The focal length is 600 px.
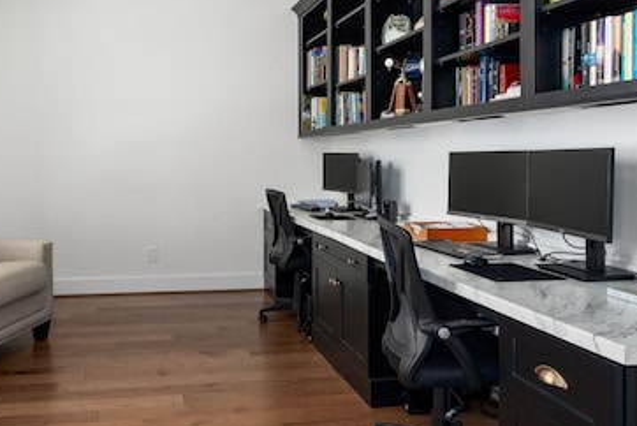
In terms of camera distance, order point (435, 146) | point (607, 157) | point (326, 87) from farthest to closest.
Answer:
point (326, 87), point (435, 146), point (607, 157)

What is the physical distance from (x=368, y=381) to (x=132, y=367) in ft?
4.28

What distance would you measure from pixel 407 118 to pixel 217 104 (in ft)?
7.29

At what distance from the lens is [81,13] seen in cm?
454

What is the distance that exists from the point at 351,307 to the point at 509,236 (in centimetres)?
87

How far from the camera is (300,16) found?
4.90 m

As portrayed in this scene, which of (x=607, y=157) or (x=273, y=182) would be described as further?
(x=273, y=182)

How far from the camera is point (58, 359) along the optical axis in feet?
11.1

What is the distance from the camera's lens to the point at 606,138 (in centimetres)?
246

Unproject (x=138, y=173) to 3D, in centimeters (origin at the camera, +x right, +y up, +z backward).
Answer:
(-150, 33, -481)

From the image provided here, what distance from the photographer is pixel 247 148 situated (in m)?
5.08

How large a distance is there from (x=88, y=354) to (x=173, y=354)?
503 millimetres

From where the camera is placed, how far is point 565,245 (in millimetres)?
2685

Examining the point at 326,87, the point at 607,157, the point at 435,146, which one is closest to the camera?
the point at 607,157

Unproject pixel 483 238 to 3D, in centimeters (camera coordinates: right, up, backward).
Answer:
(78, -11, -310)

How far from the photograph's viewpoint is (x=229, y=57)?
16.3ft

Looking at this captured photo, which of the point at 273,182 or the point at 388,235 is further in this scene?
the point at 273,182

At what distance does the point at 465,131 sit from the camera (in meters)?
3.37

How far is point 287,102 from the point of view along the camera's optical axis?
5.17 m

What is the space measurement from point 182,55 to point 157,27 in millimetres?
306

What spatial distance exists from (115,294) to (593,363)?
398cm

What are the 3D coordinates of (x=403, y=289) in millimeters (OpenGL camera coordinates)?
(288, -264, -2216)

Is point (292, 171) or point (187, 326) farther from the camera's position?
point (292, 171)
